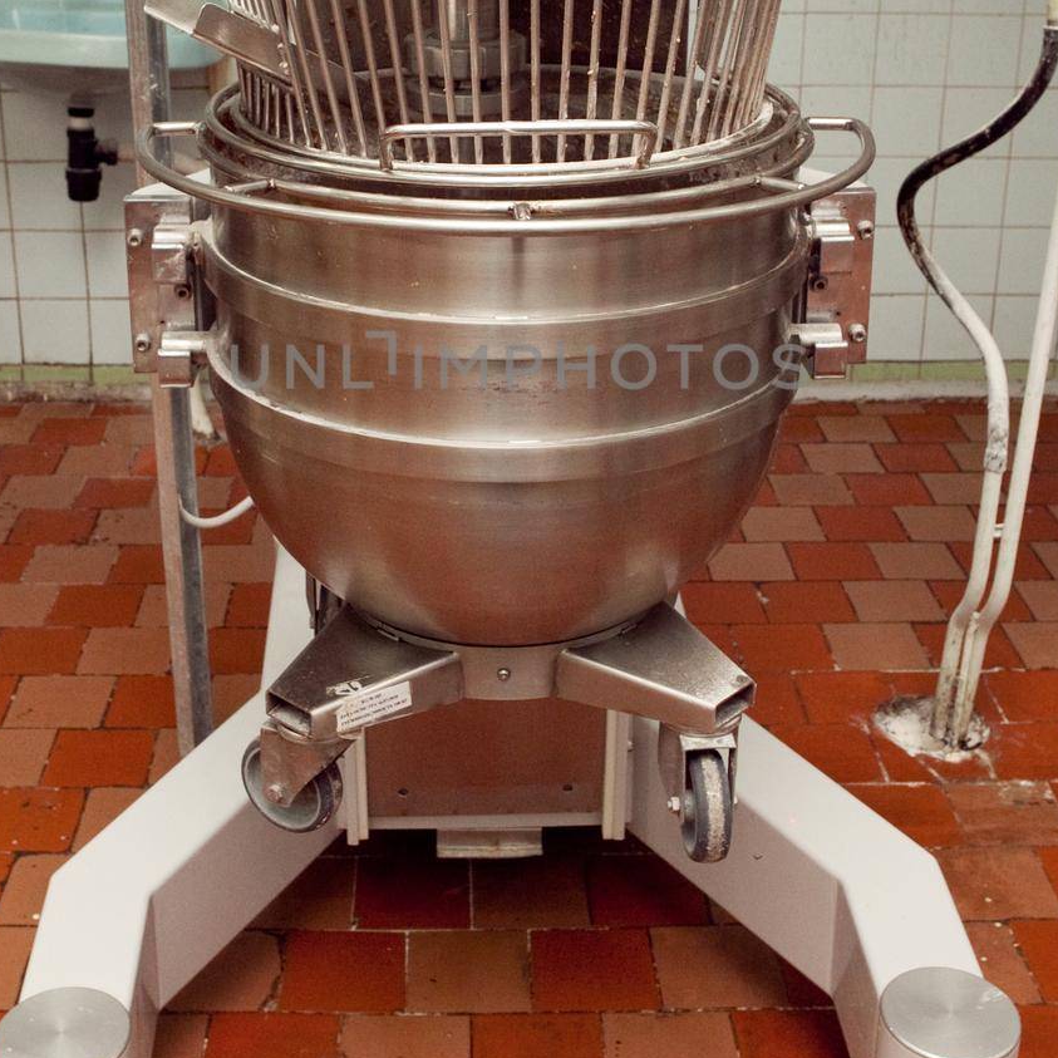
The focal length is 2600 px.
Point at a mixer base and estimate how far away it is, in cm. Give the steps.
Position in the image: (761, 877)
Edges: (29, 982), (1009, 1005)
Span in pixels = √((1009 − 29)² + (1005 − 982)²) = 980 px
True span ≈ 82.6 cm
Depth = focal length × true span ÷ span in pixels = 2600 × 82.6 ÷ 980 = 219.1 cm
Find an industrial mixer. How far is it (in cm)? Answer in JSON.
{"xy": [501, 299], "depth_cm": 191.9}
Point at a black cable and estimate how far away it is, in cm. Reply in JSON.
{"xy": [973, 148], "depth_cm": 268.3}
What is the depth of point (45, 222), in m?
3.906
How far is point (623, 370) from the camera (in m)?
1.953
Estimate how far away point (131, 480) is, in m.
3.624
